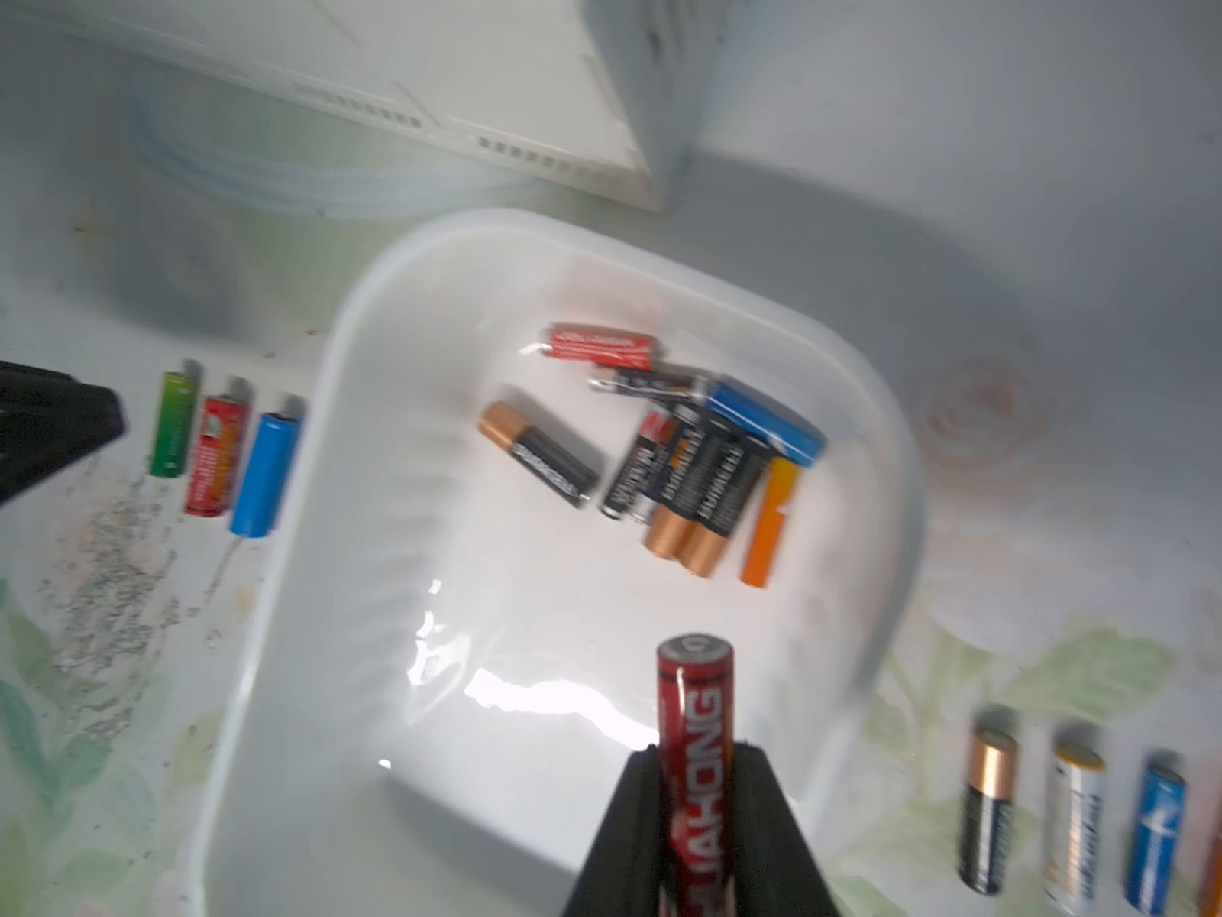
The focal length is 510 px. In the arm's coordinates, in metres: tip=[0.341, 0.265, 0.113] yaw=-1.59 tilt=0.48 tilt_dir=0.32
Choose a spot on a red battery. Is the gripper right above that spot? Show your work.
Red battery: at (693, 699)
Where the gripper would land: (682, 764)
Gap right in the picture ~ 0.004 m
Gap up in the picture ~ 0.017 m
Picture right, in the arm's axes = (cos(yaw), sin(yaw)) = (cos(-1.59), sin(-1.59)) = (-0.019, -1.000)
Picture up, in the arm's axes = (-sin(yaw), cos(yaw)) = (1.000, -0.019)
Move = gap right * picture right + gap up * picture up = 0.004 * (-0.019, -1.000) + 0.017 * (1.000, -0.019) = (0.017, -0.004) m
Target = tip + move = (0.341, 0.265) + (0.017, -0.004) = (0.358, 0.261) m
Distance to move = sqrt(0.017**2 + (-0.004)**2) = 0.017 m
Lined up (within 0.02 m)? 0.017 < 0.02, so yes
